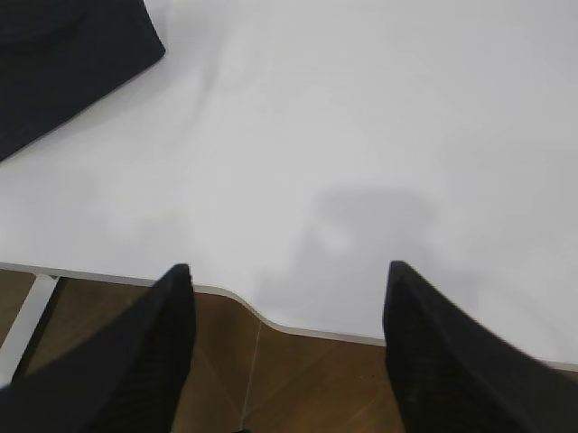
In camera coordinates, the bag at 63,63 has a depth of 442 millimetres.
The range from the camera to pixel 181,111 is 488 millimetres.
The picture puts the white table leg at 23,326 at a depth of 1280 millimetres.
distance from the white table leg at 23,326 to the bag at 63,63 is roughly 1115 millimetres
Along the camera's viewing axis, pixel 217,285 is 373 millimetres out.
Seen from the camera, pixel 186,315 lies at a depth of 109 millimetres.
